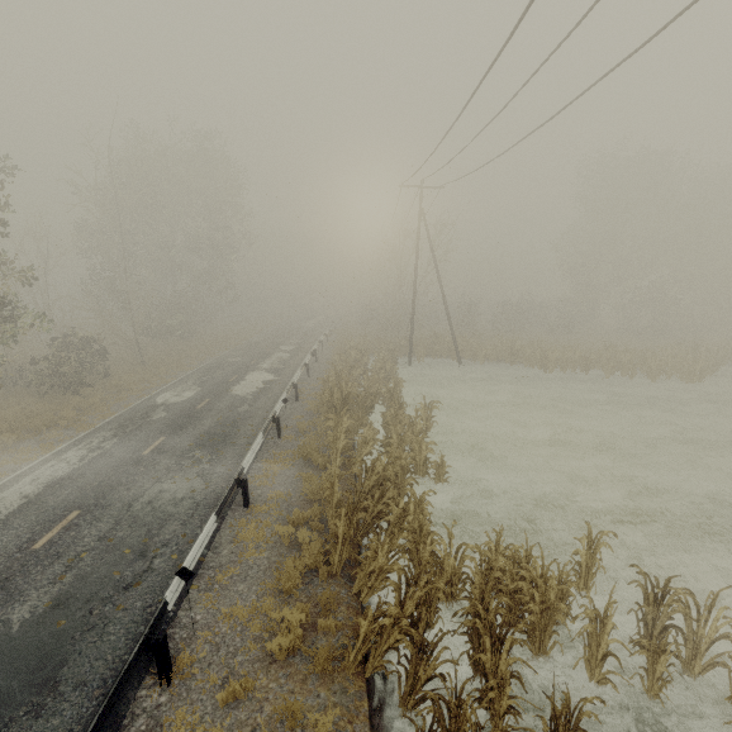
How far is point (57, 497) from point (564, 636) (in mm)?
13130

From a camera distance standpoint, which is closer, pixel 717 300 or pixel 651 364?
pixel 651 364

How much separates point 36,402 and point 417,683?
23736mm

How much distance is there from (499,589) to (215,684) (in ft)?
17.6

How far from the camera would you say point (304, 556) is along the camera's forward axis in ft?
29.0

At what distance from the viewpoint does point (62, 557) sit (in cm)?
879

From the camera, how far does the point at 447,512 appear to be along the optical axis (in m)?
11.7

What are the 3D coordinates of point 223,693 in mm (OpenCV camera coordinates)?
(-2120, 4886, 5868)

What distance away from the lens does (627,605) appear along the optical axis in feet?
26.9

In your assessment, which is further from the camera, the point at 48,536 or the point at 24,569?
the point at 48,536

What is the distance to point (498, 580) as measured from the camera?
24.8ft

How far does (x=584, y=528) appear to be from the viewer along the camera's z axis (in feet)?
35.6

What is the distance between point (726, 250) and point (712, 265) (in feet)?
5.30

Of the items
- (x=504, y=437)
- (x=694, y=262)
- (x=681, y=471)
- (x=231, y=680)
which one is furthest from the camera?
(x=694, y=262)

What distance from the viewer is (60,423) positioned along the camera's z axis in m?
17.4

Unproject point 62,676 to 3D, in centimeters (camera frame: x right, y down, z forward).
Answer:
(-471, 484, 614)

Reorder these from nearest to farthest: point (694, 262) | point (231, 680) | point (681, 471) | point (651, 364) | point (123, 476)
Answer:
point (231, 680), point (123, 476), point (681, 471), point (651, 364), point (694, 262)

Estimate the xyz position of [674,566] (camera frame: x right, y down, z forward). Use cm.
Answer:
(726, 475, 932)

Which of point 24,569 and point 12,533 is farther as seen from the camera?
point 12,533

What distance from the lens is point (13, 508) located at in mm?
10863
